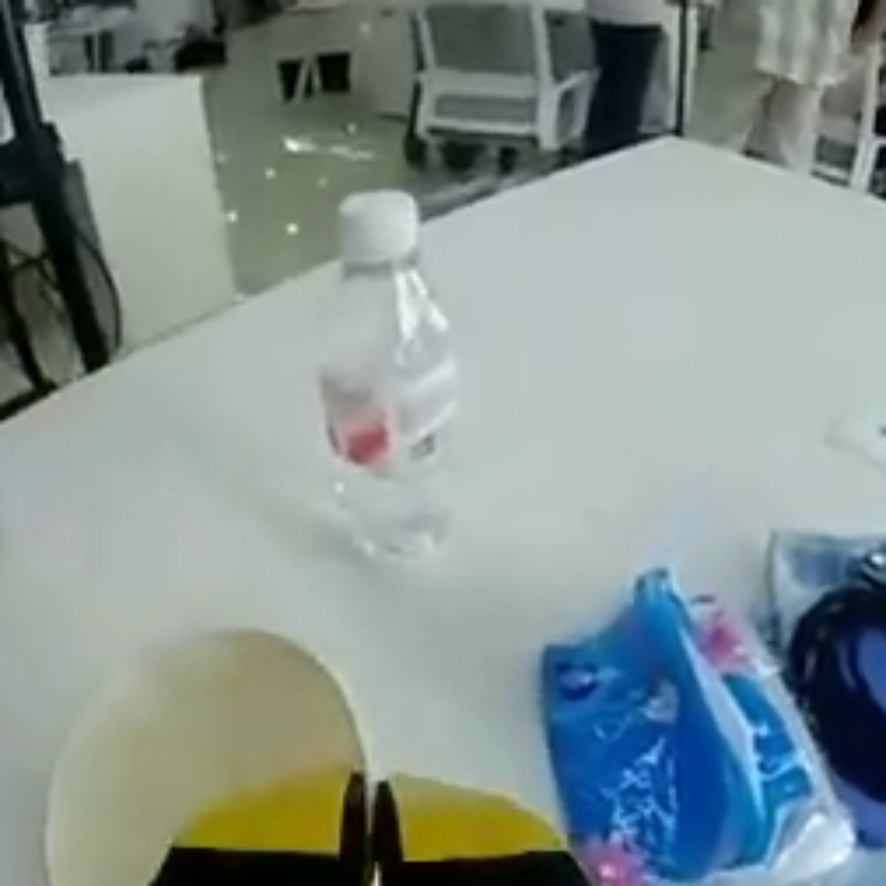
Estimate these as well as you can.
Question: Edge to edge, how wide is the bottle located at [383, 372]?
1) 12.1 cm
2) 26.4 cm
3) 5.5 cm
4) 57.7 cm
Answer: 3

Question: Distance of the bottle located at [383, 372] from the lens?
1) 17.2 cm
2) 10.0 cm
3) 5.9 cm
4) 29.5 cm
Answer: 4

